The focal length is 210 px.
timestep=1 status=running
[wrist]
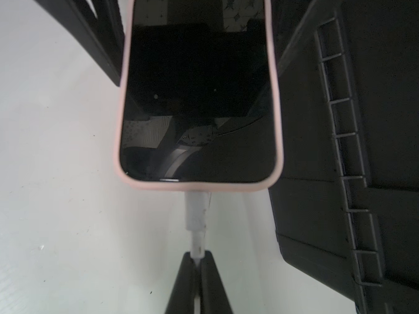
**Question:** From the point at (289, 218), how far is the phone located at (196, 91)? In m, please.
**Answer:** 0.218 m

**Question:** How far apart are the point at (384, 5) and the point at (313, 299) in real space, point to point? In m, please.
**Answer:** 0.362 m

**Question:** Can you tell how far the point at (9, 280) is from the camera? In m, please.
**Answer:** 0.139 m

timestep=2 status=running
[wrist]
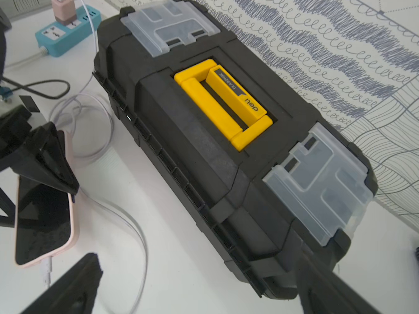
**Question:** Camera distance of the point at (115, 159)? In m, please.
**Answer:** 0.379 m

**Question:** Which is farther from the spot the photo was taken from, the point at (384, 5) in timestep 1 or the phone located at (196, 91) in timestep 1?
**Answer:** The point at (384, 5) in timestep 1

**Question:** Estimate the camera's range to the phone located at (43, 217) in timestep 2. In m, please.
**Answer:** 0.236 m

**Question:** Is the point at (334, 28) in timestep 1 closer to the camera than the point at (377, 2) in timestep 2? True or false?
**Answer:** True

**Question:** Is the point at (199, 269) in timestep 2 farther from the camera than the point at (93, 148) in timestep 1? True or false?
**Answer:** True

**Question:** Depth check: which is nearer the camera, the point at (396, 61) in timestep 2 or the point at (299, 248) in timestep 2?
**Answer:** The point at (299, 248) in timestep 2

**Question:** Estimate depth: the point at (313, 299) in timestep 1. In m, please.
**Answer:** 0.346 m

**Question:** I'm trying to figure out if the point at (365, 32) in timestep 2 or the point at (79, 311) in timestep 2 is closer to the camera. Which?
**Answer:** The point at (79, 311) in timestep 2

